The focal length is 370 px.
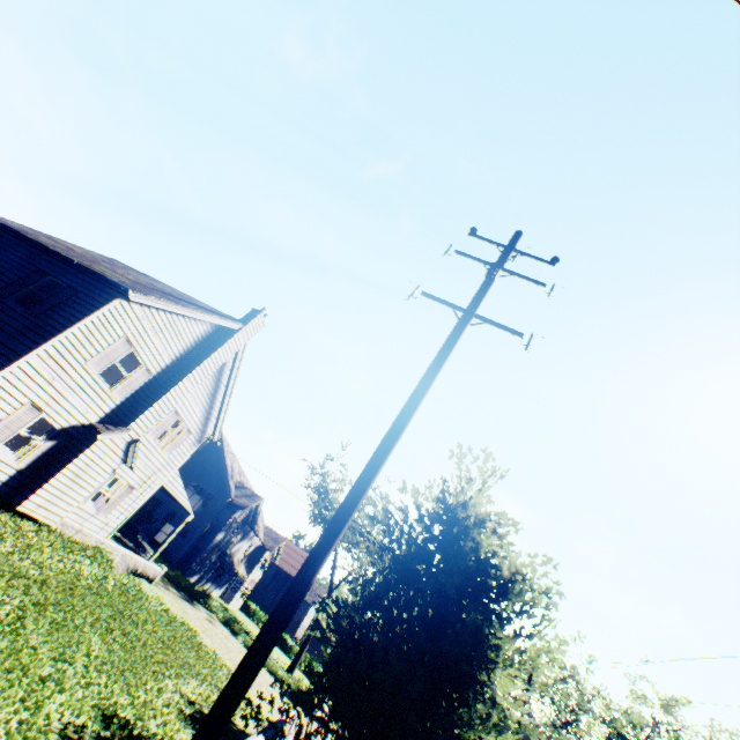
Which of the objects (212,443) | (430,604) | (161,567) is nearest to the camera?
(430,604)

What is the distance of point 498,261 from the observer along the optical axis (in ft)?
25.1

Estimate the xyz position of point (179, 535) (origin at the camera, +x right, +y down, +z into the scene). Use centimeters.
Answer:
(-1617, 1410, 3145)

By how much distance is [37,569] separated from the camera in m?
11.7

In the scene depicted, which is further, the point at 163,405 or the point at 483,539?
the point at 163,405

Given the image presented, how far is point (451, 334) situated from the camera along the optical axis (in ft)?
20.5

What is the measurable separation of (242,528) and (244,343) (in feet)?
81.1

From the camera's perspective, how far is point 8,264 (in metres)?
14.0

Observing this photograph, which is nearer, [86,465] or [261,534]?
[86,465]

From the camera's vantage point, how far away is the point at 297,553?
60375mm

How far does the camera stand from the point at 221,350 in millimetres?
18047

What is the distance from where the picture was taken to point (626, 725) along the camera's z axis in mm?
27500

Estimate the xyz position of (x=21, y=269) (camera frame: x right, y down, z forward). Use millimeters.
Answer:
(-13058, -3746, 13859)

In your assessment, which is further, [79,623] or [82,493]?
[82,493]

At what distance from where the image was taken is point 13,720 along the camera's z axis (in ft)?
21.3

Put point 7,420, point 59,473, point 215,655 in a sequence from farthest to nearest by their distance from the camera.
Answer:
point 215,655 > point 59,473 > point 7,420

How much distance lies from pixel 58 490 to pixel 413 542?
14.0 metres

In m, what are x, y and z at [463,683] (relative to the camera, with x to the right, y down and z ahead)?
(1.18, 3.99, 4.71)

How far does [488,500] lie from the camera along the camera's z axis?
672 centimetres

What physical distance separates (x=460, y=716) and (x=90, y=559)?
664 inches

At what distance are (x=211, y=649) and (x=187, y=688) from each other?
282 inches

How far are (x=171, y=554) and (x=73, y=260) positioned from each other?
26203 millimetres

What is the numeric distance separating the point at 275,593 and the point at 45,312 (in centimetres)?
5355
